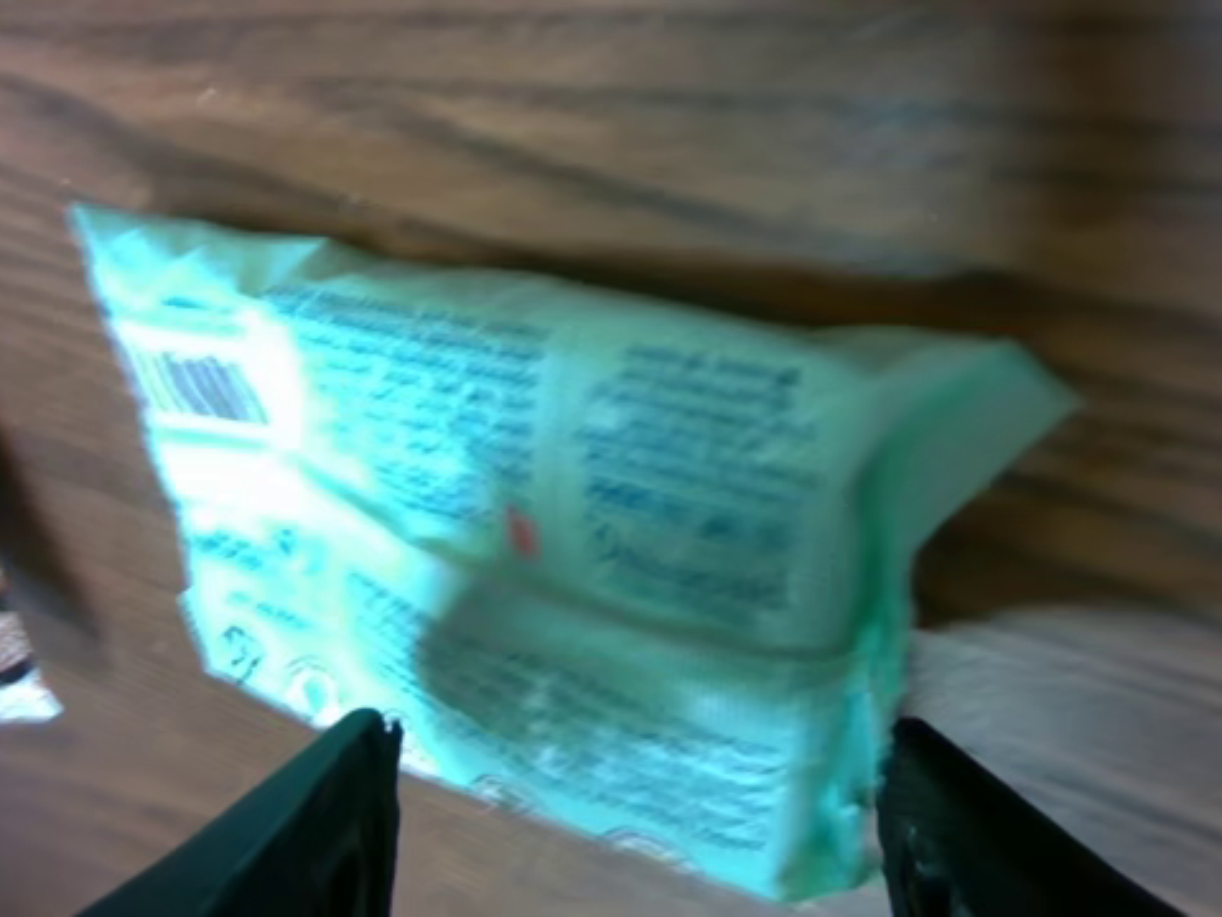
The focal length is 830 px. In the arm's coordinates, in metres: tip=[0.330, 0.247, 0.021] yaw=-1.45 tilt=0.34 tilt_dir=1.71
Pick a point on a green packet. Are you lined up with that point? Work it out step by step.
Green packet: at (558, 497)
Spot straight below the gripper: (655, 758)
Gap right in the image ≈ -0.011 m
Gap up in the image ≈ 0.032 m
Image right, in the arm's axes = (cos(yaw), sin(yaw)) = (cos(-1.45), sin(-1.45)) = (0.121, -0.993)
Image up, in the arm's axes = (-sin(yaw), cos(yaw)) = (0.993, 0.121)
Move = gap right * image right + gap up * image up = -0.011 * (0.121, -0.993) + 0.032 * (0.993, 0.121) = (0.030, 0.015) m
New position = tip + move = (0.330, 0.247) + (0.030, 0.015) = (0.360, 0.262) m
Length of the move = sqrt(0.030^2 + 0.015^2) = 0.034 m
Lined up (within 0.02 m)? 0.034 >= 0.02, so no
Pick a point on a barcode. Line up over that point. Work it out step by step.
Barcode: at (192, 383)
Spot straight below the gripper: (655, 758)
Gap right in the image ≈ -0.068 m
Gap up in the image ≈ 0.034 m
Image right, in the arm's axes = (cos(yaw), sin(yaw)) = (cos(-1.45), sin(-1.45)) = (0.121, -0.993)
Image up, in the arm's axes = (-sin(yaw), cos(yaw)) = (0.993, 0.121)
Move = gap right * image right + gap up * image up = -0.068 * (0.121, -0.993) + 0.034 * (0.993, 0.121) = (0.026, 0.072) m
New position = tip + move = (0.330, 0.247) + (0.026, 0.072) = (0.356, 0.319) m
Length of the move = sqrt(0.026^2 + 0.072^2) = 0.077 m
Lined up to begin with (within 0.02 m)? 0.077 >= 0.02, so no
